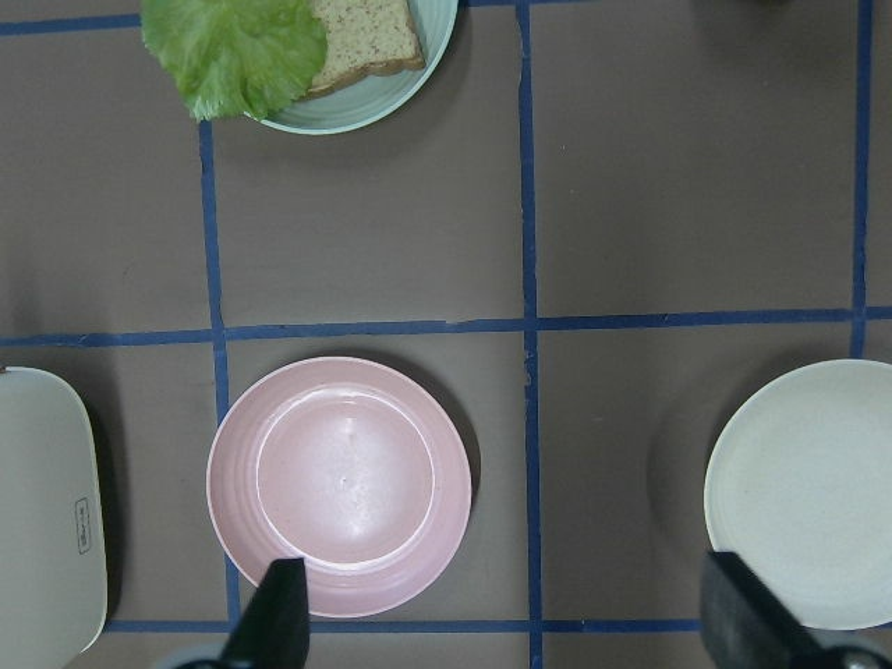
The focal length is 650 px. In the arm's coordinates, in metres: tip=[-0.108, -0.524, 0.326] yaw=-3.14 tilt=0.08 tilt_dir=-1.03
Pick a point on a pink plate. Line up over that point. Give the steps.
Pink plate: pixel (339, 473)
Going straight down, the gripper lands at: (488, 391)
Gap right in the picture ≈ -0.120 m
Gap up in the picture ≈ -0.064 m
Picture right, in the arm's axes = (cos(yaw), sin(yaw)) = (cos(-3.14), sin(-3.14)) = (-1.000, -0.002)
Picture up, in the arm's axes = (-sin(yaw), cos(yaw)) = (0.002, -1.000)
Move = gap right × picture right + gap up × picture up = -0.120 × (-1.000, -0.002) + (-0.064) × (0.002, -1.000) = (0.120, 0.064) m
Goal = tip + move = (-0.108, -0.524) + (0.120, 0.064) = (0.012, -0.460) m
Length of the move = √(0.120² + 0.064²) = 0.136 m
Already lined up (within 0.02 m)? 0.136 ≥ 0.02, so no
